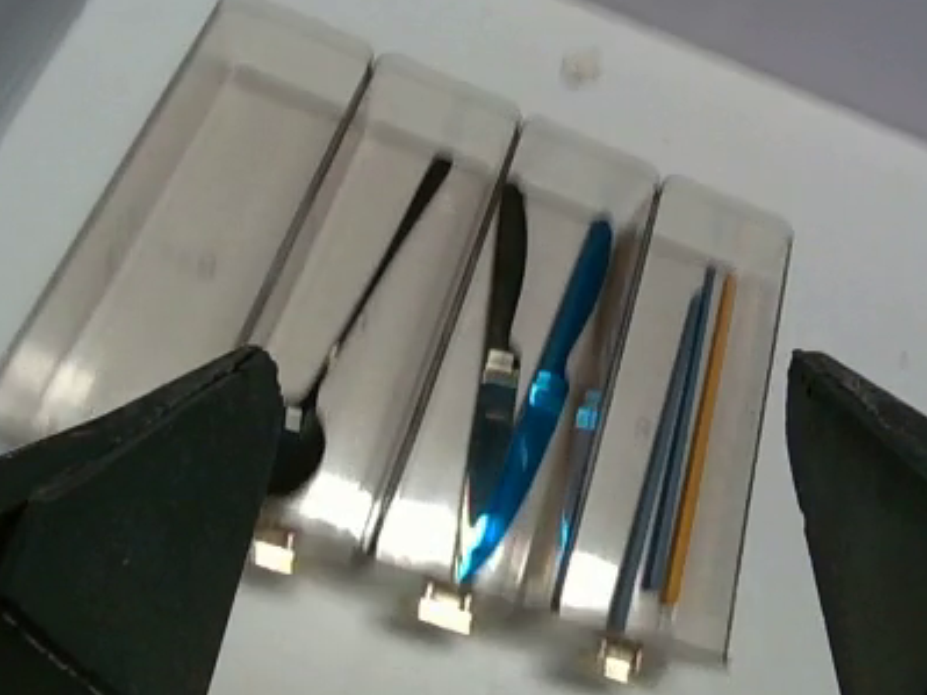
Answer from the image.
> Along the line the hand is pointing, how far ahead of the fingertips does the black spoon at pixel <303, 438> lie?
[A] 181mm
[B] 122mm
[B]
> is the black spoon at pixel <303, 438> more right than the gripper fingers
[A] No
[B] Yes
[A]
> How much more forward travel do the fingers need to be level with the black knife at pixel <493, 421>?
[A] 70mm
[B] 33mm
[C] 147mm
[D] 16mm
[C]
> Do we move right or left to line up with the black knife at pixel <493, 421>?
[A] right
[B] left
[B]
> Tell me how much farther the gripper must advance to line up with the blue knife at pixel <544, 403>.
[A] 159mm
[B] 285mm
[A]
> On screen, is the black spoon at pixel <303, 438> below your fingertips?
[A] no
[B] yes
[B]
